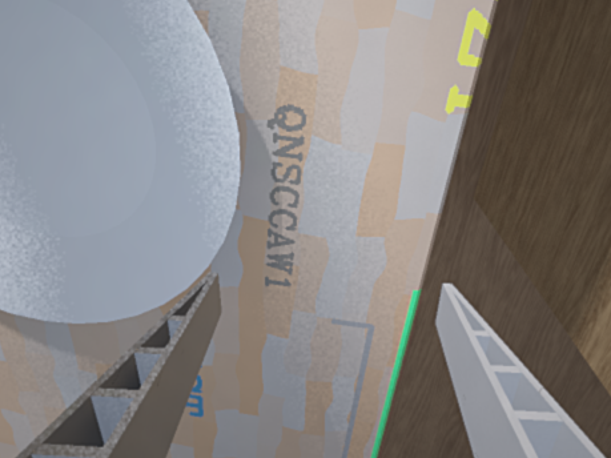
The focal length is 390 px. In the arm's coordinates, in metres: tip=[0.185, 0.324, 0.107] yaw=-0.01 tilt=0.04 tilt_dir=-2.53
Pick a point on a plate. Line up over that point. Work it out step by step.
Plate: at (53, 107)
Where the gripper would land: (335, 232)
Offset right in the picture ≈ -0.121 m
Offset up in the picture ≈ 0.055 m
Picture right, in the arm's axes = (cos(yaw), sin(yaw)) = (cos(-0.01), sin(-0.01)) = (1.000, -0.010)
Picture up, in the arm's axes = (-sin(yaw), cos(yaw)) = (0.010, 1.000)
Move = offset right × picture right + offset up × picture up = -0.121 × (1.000, -0.010) + 0.055 × (0.010, 1.000) = (-0.120, 0.056) m
New position = tip + move = (0.185, 0.324) + (-0.120, 0.056) = (0.065, 0.380) m
Length of the move = √((-0.120)² + 0.056²) = 0.132 m
Already lined up (within 0.02 m)? 0.132 ≥ 0.02, so no
